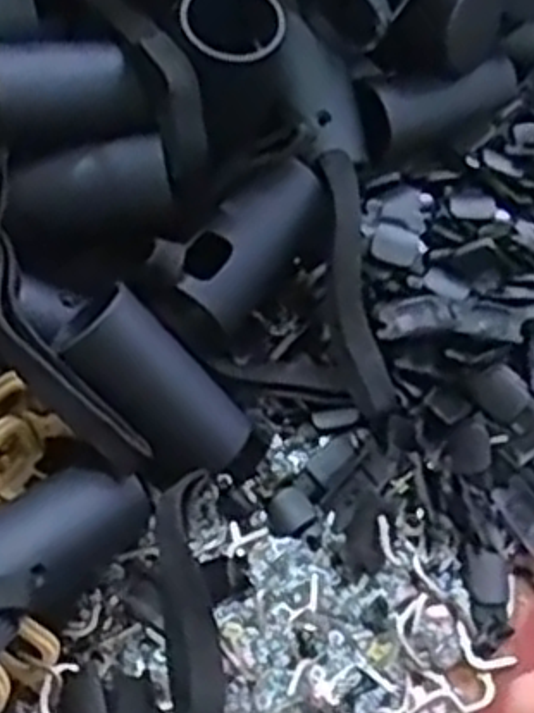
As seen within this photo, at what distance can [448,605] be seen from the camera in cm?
33.2

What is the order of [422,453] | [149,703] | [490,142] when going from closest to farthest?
[149,703] → [422,453] → [490,142]

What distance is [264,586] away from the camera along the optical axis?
0.324 meters

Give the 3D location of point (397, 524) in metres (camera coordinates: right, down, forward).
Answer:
(0.041, 0.053, 0.337)

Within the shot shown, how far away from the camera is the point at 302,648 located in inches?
12.59

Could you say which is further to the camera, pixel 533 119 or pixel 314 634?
pixel 533 119

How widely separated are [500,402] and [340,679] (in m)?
0.105

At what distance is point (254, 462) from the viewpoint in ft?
1.161

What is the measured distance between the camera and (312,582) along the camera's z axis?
0.328 metres

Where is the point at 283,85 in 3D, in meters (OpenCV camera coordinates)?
(0.005, -0.089, 0.365)

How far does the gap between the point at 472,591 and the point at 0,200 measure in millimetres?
189

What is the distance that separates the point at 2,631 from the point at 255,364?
0.124 m

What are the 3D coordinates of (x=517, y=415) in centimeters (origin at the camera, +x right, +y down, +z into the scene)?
(8.2, 2.0, 35.4)

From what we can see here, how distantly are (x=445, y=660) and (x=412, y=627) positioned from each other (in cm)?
1.5

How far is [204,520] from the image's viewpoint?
34.5 cm

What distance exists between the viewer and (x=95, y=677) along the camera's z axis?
316 mm

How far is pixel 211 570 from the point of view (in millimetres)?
325

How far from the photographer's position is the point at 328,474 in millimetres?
341

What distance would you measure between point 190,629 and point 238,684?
2.6 centimetres

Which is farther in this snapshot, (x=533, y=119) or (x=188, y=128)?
(x=533, y=119)

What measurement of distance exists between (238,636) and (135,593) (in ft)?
0.115

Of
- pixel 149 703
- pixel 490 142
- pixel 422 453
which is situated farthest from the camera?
pixel 490 142
